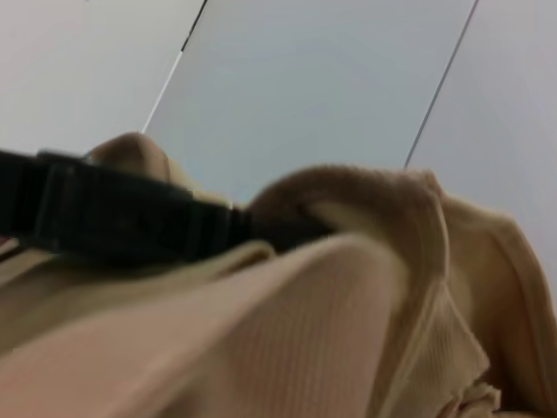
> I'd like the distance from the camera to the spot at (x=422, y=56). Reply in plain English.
The distance between the camera and the spot at (x=422, y=56) comes out to 25.6 inches.
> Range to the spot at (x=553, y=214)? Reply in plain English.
Looking through the camera, the spot at (x=553, y=214) is about 20.9 inches away.
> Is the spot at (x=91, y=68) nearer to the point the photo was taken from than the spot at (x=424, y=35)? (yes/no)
no
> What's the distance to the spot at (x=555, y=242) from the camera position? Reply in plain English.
The camera is separated from the spot at (x=555, y=242) by 20.6 inches.
